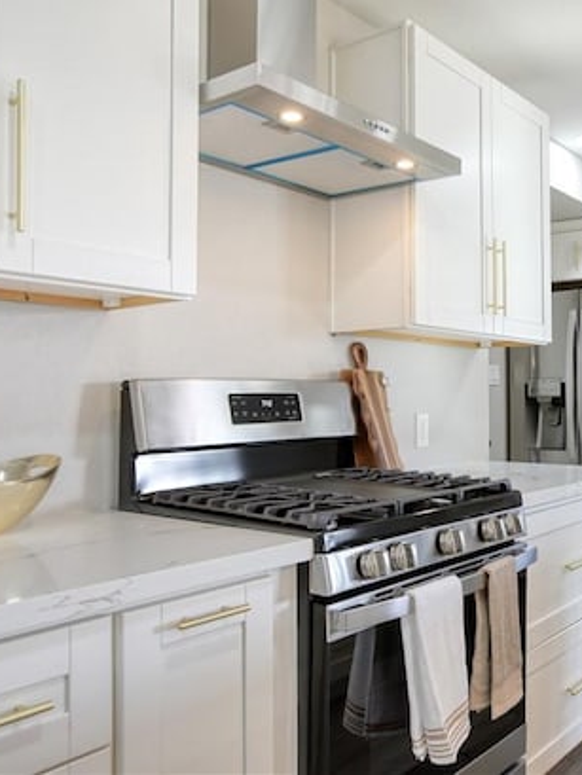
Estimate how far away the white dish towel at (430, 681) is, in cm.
160.3
